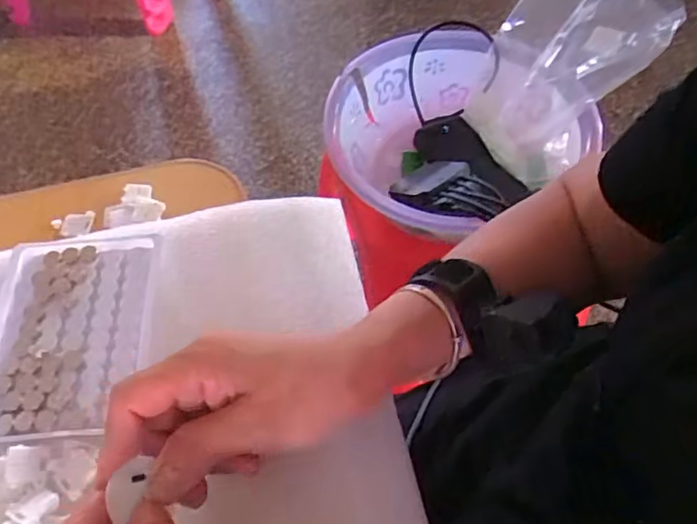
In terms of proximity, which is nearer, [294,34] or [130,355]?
[130,355]

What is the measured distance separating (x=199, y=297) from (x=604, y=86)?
19.38 inches

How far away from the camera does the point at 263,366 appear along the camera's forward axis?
0.276 meters

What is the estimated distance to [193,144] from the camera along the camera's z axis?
4.671ft

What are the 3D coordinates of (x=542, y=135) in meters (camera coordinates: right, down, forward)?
(0.215, -0.140, 0.678)

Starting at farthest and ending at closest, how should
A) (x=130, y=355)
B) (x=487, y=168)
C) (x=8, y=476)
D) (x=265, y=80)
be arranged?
(x=265, y=80), (x=487, y=168), (x=130, y=355), (x=8, y=476)

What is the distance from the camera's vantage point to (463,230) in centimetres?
61.3

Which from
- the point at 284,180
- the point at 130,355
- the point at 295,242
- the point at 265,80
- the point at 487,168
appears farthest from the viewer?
the point at 265,80

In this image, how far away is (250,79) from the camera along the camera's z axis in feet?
5.087

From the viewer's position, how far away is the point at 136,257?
389 millimetres

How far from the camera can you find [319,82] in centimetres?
155.0

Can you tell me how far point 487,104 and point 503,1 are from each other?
1.240 metres

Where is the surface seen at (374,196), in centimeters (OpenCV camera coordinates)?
(2.7, -6.7, 62.2)

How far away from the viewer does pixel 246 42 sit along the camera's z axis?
164.6cm

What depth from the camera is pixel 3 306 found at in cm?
37.0

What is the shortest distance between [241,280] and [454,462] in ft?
0.683

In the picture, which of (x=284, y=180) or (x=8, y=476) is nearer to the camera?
(x=8, y=476)

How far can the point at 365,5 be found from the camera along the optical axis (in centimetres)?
172.8

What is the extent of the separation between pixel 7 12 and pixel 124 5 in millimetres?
312

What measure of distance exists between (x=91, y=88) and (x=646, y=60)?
52.89 inches

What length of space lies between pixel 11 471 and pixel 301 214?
0.731 ft

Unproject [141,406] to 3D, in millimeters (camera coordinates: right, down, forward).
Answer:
(-90, 63, 267)

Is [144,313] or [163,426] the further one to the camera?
[144,313]
